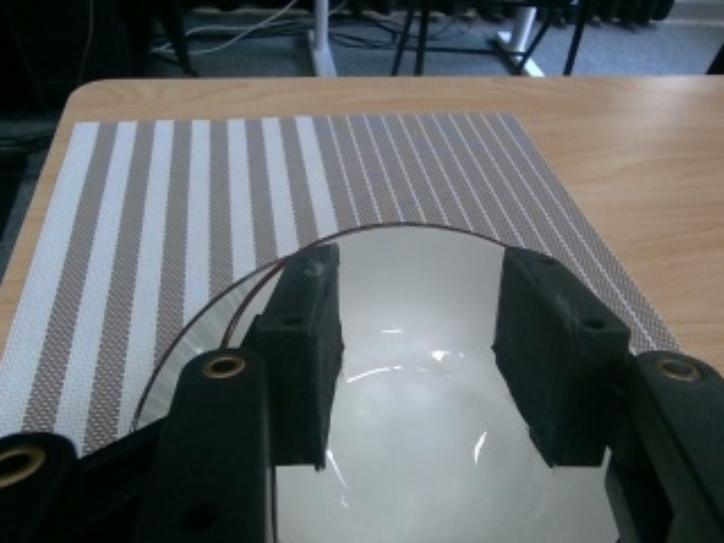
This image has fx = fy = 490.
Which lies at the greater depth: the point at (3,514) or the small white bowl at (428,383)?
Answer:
The small white bowl at (428,383)
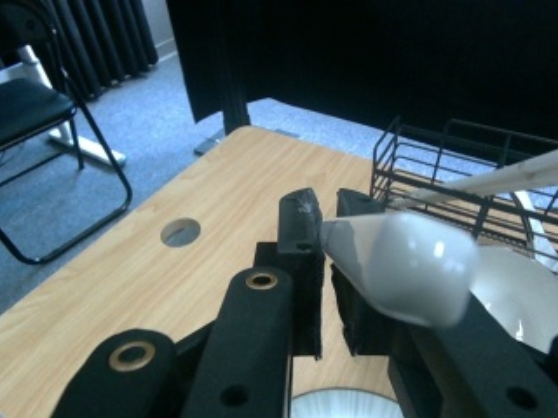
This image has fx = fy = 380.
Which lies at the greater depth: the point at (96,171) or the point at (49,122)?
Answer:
The point at (96,171)
